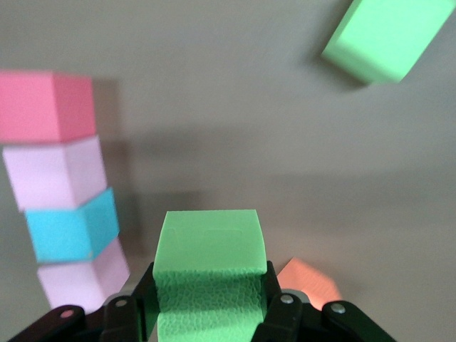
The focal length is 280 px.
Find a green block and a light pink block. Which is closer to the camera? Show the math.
Green block: pixel (209, 265), depth ≈ 14.0 cm
Light pink block: pixel (83, 284), depth ≈ 27.9 cm
Comparison: 14.0 < 27.9
Closer to the camera: green block
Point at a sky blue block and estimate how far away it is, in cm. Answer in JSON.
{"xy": [65, 235], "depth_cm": 26.5}
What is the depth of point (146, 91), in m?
0.282
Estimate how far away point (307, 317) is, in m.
0.109
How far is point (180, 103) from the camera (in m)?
0.283
